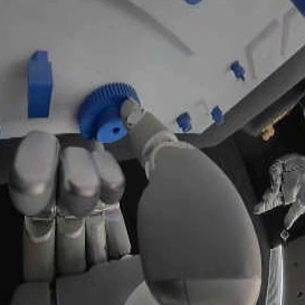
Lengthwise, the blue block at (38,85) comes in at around thirty-one millimetres.
